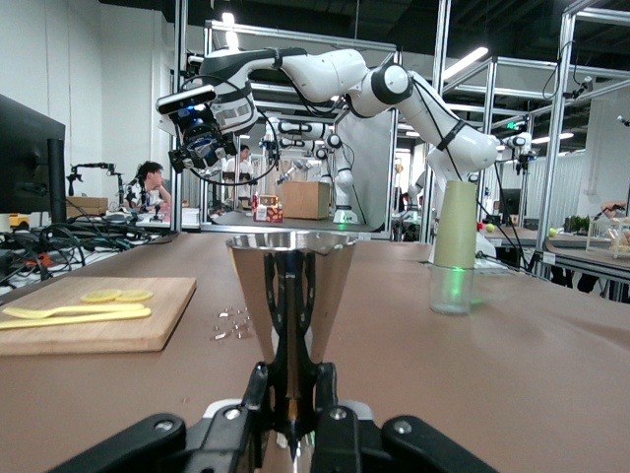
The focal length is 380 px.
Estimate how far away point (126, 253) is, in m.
1.113
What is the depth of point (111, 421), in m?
0.309
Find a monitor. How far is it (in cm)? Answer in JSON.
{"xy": [31, 137], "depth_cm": 113.9}
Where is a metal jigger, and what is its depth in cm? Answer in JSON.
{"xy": [291, 273], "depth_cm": 11.8}
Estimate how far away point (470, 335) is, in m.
0.563
